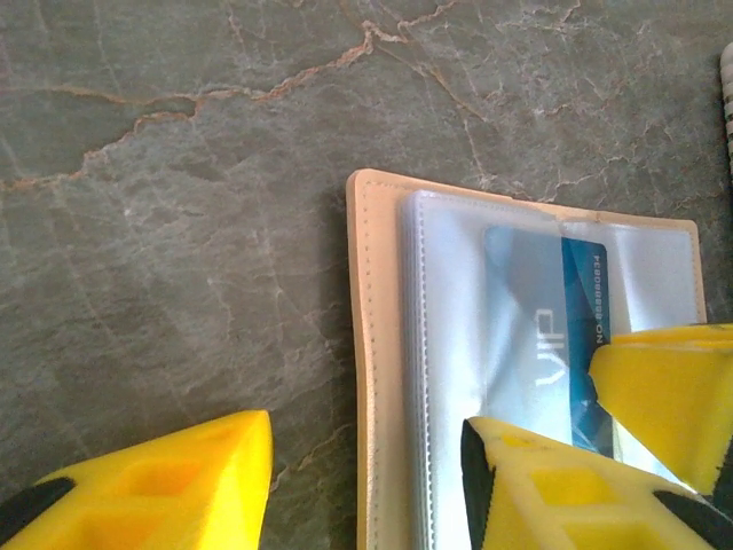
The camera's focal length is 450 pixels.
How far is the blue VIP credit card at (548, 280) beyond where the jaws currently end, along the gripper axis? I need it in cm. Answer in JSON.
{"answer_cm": 4.2}

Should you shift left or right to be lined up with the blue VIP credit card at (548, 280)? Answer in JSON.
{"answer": "right"}

